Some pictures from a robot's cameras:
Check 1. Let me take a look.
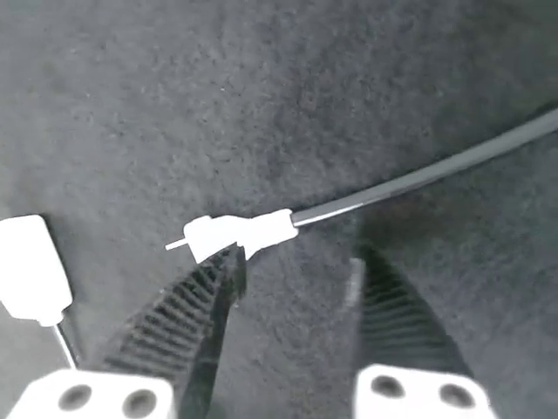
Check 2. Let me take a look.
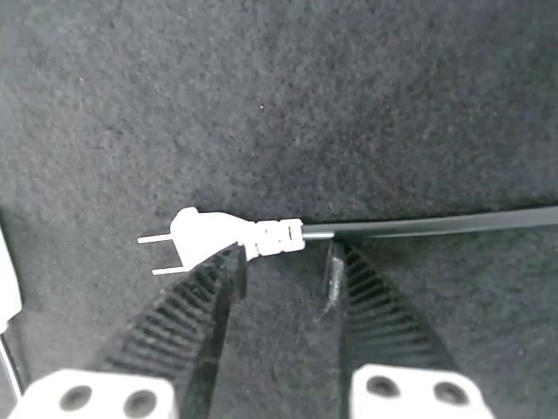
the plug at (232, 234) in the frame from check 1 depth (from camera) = 0.157 m
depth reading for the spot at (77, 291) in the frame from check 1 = 0.217 m
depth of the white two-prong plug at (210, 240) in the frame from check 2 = 0.154 m
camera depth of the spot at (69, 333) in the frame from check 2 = 0.196 m
